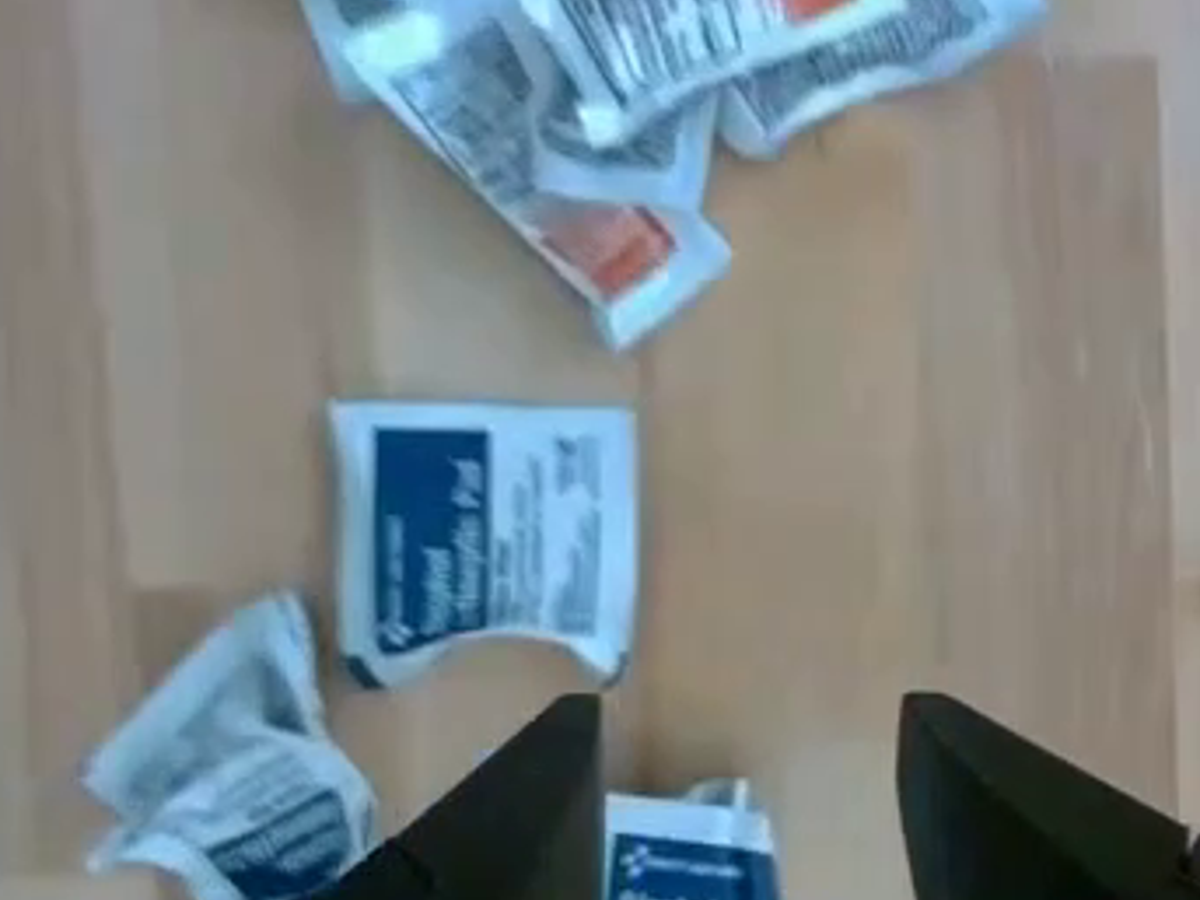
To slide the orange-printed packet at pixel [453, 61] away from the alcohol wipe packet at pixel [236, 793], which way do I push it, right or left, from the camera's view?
right
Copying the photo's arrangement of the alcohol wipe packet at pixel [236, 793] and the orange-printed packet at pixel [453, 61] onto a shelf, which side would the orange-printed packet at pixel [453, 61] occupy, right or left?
right
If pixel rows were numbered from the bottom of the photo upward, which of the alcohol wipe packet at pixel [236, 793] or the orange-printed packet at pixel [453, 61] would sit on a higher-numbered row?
the orange-printed packet
